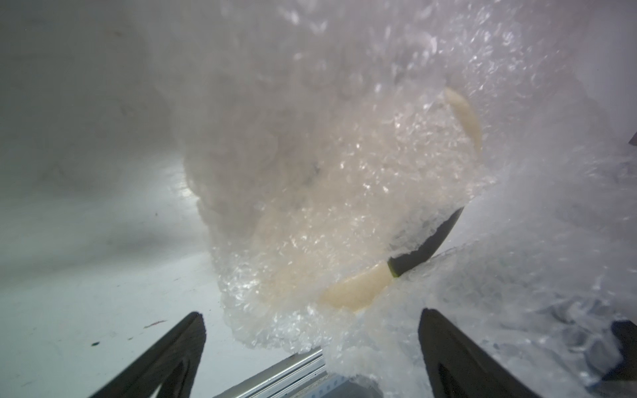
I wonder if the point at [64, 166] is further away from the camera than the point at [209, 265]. No.
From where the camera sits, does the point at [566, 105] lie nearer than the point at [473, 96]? No.
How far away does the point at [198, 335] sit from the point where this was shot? Approx. 9.0 cm.
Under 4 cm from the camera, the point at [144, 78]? No.
